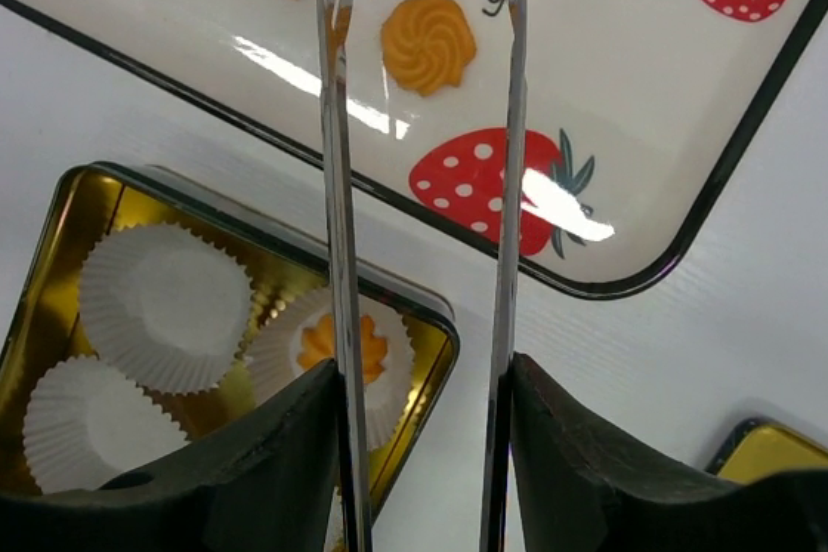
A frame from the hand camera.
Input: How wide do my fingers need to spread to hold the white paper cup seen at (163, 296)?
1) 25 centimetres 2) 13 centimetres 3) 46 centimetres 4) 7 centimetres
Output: 4
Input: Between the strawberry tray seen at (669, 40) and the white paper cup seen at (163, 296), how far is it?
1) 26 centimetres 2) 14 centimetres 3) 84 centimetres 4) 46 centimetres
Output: 1
